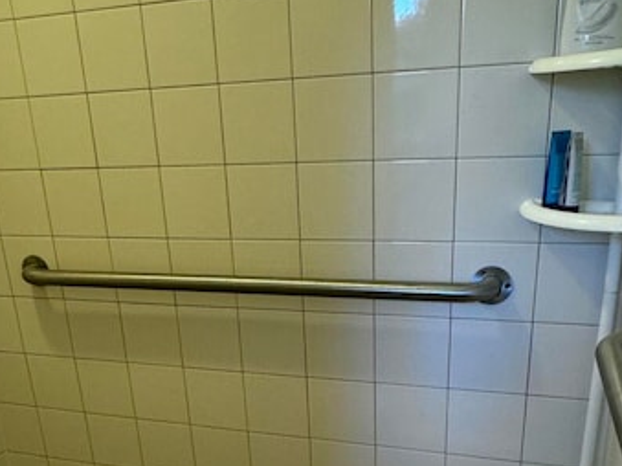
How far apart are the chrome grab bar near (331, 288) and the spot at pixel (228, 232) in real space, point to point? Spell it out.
Twenty-eight centimetres.

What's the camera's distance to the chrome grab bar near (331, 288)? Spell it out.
One hundred forty-three centimetres.

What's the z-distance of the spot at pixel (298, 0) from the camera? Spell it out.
One hundred thirty-four centimetres.

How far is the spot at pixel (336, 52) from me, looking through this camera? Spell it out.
One hundred thirty-five centimetres.

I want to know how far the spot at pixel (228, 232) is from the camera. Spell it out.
One hundred fifty-four centimetres.

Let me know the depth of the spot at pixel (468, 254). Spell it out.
One hundred forty centimetres.

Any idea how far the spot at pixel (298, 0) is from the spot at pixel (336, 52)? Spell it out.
Twelve centimetres.

